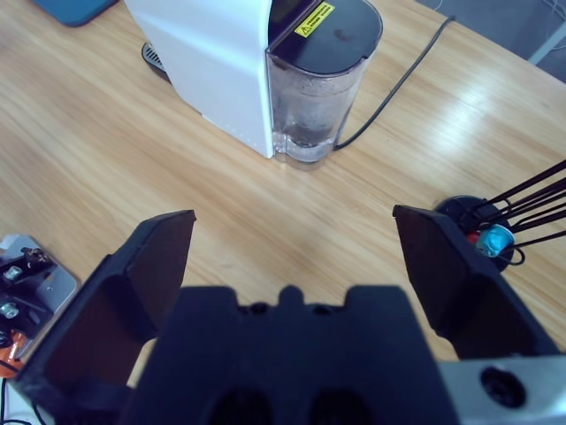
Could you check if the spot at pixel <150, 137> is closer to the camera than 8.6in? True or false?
false
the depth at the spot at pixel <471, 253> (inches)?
3.1in
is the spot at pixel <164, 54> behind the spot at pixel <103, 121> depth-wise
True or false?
false
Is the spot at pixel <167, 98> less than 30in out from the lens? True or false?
true
